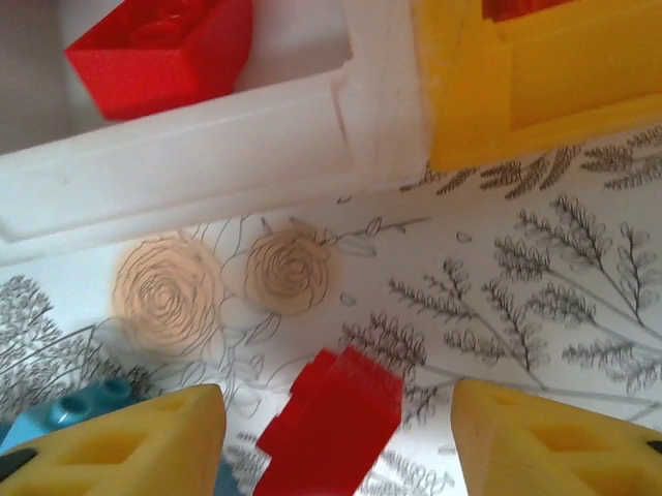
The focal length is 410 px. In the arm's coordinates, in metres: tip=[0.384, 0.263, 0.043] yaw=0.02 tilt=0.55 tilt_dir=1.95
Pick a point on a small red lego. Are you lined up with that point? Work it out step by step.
Small red lego: pixel (325, 441)
Where the gripper would land: (339, 401)
Error right in the picture ≈ -0.002 m
Error up in the picture ≈ -0.007 m
Picture right, in the arm's axes = (cos(yaw), sin(yaw)) = (cos(0.02), sin(0.02)) = (1.000, 0.020)
Picture up, in the arm's axes = (-sin(yaw), cos(yaw)) = (-0.020, 1.000)
Move = error right × picture right + error up × picture up = -0.002 × (1.000, 0.020) + (-0.007) × (-0.020, 1.000) = (-0.002, -0.007) m
New position = tip + move = (0.384, 0.263) + (-0.002, -0.007) = (0.382, 0.256) m
Length of the move = √((-0.002)² + (-0.007)²) = 0.007 m
Lined up (within 0.02 m)? 0.007 < 0.02, so yes
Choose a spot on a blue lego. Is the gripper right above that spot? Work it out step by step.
Blue lego: pixel (111, 395)
Where the gripper would land: (339, 401)
Error right in the picture ≈ -0.073 m
Error up in the picture ≈ -0.006 m
Picture right, in the arm's axes = (cos(yaw), sin(yaw)) = (cos(0.02), sin(0.02)) = (1.000, 0.020)
Picture up, in the arm's axes = (-sin(yaw), cos(yaw)) = (-0.020, 1.000)
Move = error right × picture right + error up × picture up = -0.073 × (1.000, 0.020) + (-0.006) × (-0.020, 1.000) = (-0.073, -0.007) m
New position = tip + move = (0.384, 0.263) + (-0.073, -0.007) = (0.311, 0.256) m
Length of the move = √((-0.073)² + (-0.007)²) = 0.073 m
Lined up (within 0.02 m)? 0.073 ≥ 0.02, so no
